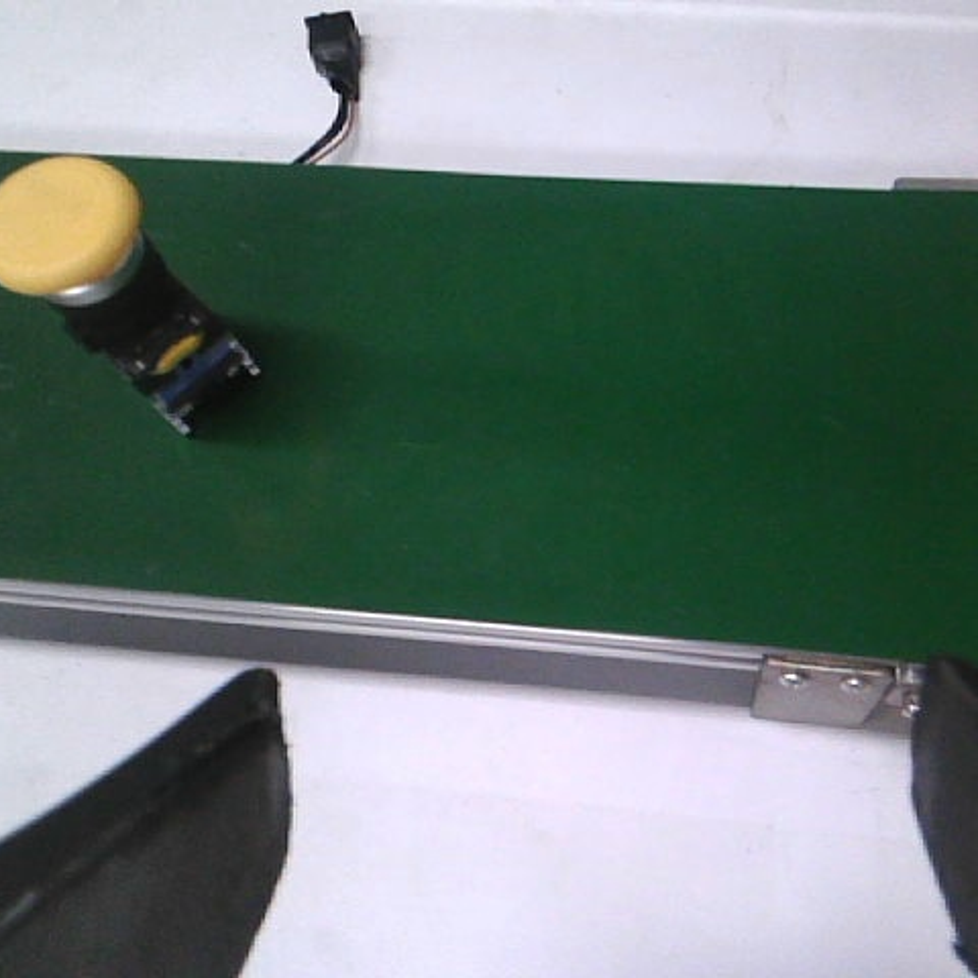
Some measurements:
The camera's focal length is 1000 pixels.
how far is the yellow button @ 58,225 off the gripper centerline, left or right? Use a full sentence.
The side offset from the fingertips to the yellow button @ 58,225 works out to 12.4 centimeters left.
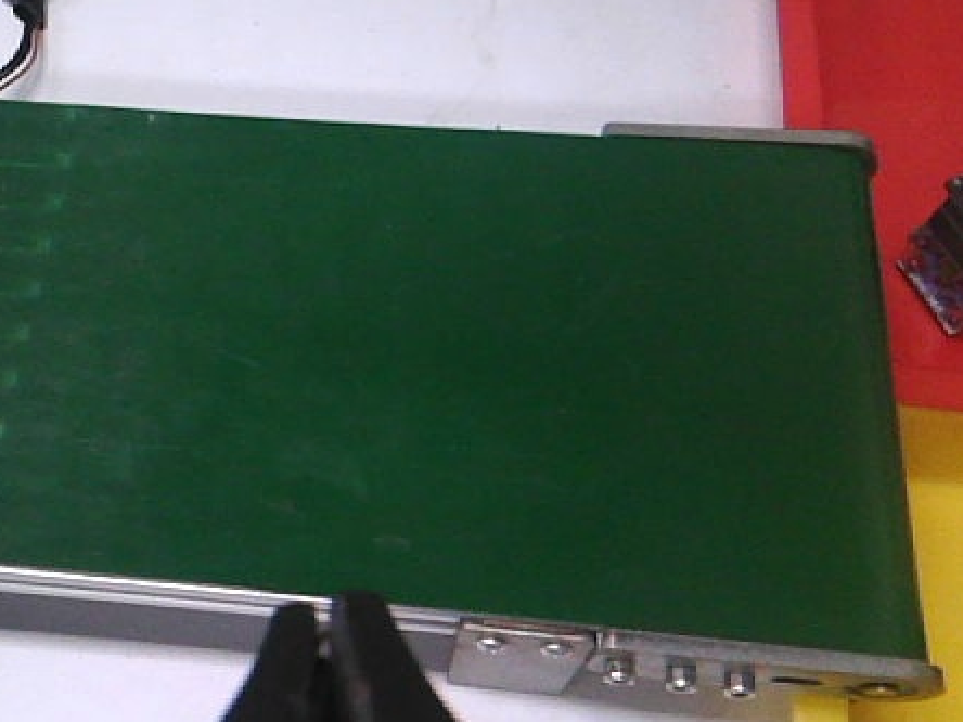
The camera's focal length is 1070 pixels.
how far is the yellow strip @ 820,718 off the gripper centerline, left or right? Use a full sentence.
The side offset from the fingertips to the yellow strip @ 820,718 works out to 12.7 centimeters right.
